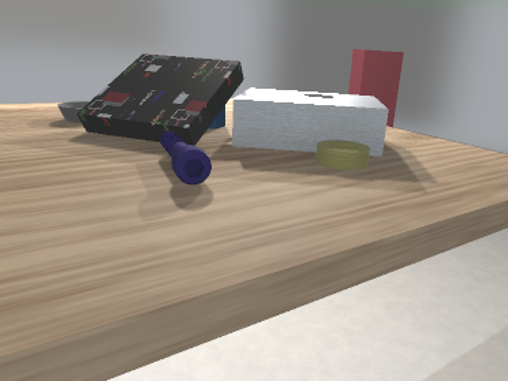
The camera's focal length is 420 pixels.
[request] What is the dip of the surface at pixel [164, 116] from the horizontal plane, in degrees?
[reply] 27
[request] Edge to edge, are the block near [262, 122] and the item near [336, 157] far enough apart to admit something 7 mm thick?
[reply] Yes
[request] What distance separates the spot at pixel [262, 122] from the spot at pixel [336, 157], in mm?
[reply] 112
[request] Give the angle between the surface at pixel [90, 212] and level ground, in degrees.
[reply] 0
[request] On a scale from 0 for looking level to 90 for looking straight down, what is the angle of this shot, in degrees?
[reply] 19
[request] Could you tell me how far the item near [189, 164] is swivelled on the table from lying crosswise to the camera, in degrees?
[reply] 70
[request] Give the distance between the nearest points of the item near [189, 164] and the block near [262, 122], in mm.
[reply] 71
